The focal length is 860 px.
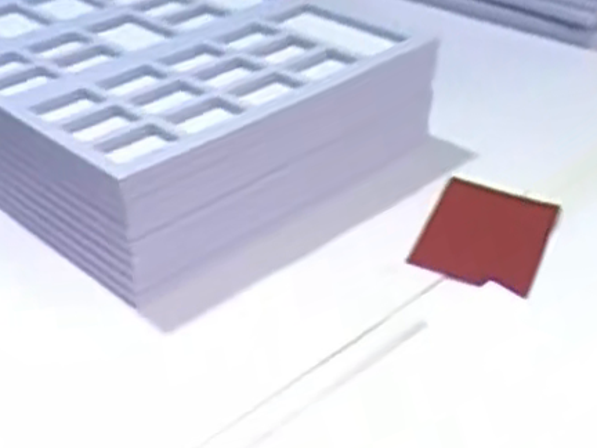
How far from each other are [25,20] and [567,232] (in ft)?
1.946

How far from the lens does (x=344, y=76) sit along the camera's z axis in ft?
2.461

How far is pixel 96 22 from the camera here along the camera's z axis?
0.919m

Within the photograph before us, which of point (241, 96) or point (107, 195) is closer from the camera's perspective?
point (107, 195)

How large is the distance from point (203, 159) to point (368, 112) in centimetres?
18.8

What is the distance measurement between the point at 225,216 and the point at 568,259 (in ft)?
0.961

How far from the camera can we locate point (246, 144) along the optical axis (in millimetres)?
685

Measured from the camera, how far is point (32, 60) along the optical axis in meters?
0.801

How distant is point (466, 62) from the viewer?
101.9 cm

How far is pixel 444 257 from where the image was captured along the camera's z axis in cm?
71.2

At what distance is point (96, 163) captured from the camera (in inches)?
25.31

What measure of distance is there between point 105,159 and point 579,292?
1.298 feet

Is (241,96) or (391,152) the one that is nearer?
(241,96)

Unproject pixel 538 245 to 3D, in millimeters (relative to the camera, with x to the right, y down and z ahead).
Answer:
(204, 19, 747)

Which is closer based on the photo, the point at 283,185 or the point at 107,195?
the point at 107,195

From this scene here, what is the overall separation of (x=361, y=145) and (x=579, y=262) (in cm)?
21.5

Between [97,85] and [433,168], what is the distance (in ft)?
1.099

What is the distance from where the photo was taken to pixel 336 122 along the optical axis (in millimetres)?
757

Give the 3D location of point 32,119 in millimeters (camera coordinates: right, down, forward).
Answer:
(-213, -83, 689)

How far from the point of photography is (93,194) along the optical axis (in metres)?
0.641

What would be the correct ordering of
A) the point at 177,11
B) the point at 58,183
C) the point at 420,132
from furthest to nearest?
the point at 177,11 → the point at 420,132 → the point at 58,183

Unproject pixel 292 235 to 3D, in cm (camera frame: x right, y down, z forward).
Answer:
(-0.6, 1.1, 77.6)

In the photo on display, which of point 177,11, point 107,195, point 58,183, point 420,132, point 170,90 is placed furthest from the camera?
point 177,11
